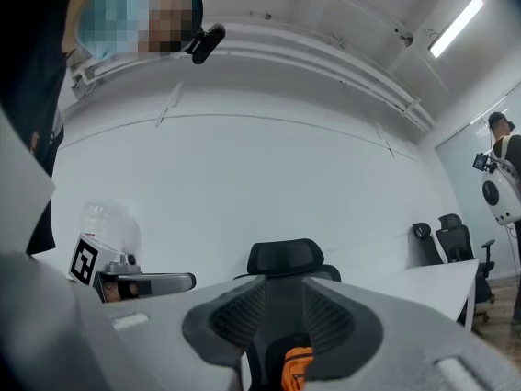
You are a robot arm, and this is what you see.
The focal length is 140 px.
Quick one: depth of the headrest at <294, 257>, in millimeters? Depth: 669 mm.
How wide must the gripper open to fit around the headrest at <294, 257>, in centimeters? Roughly 16.5 cm.
